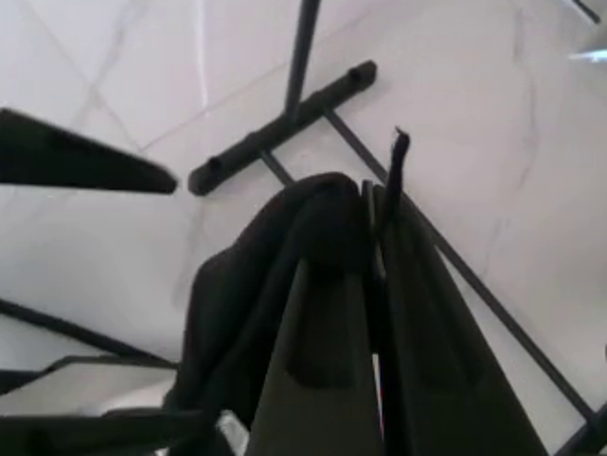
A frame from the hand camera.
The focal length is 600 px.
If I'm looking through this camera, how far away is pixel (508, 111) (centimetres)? 109.5 centimetres
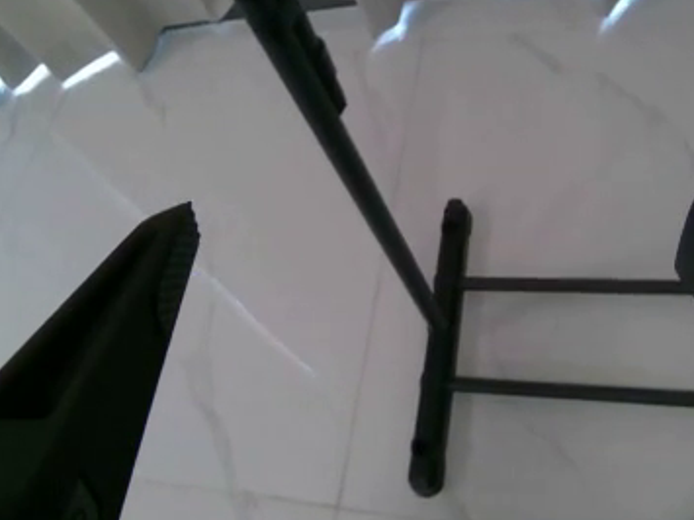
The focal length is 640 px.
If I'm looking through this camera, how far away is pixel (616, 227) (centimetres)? 82.5 centimetres
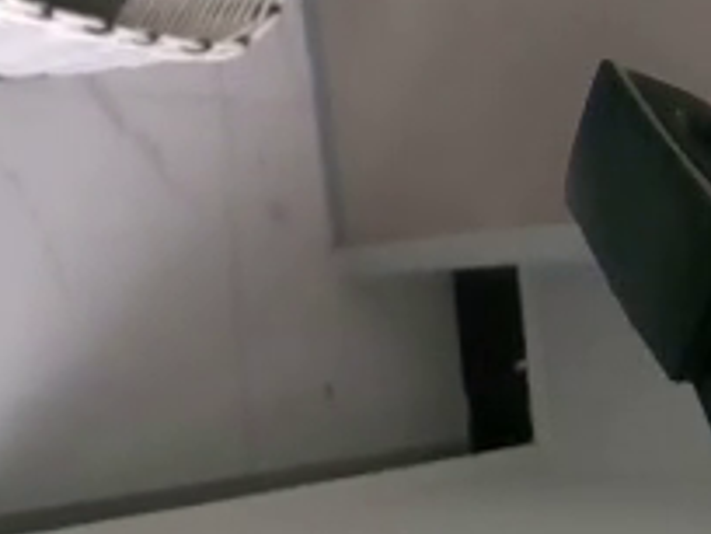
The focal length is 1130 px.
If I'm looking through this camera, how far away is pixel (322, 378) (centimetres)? 131.8 centimetres
